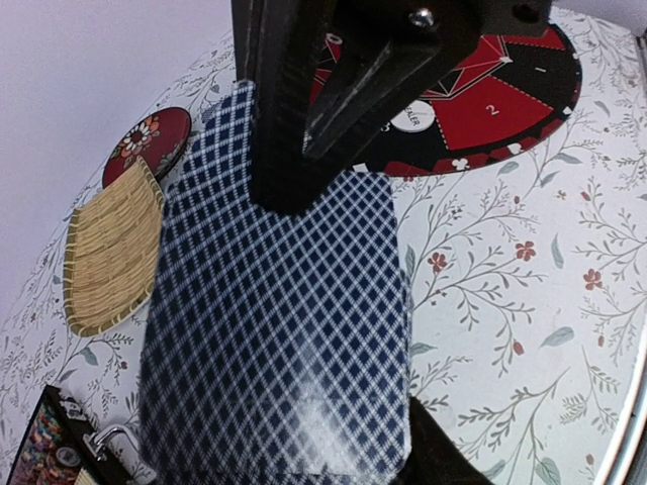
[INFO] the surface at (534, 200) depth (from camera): 255 mm
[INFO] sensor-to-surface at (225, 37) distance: 565 mm
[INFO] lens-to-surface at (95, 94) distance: 426 mm
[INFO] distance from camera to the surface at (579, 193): 245 mm
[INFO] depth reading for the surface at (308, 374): 65 mm
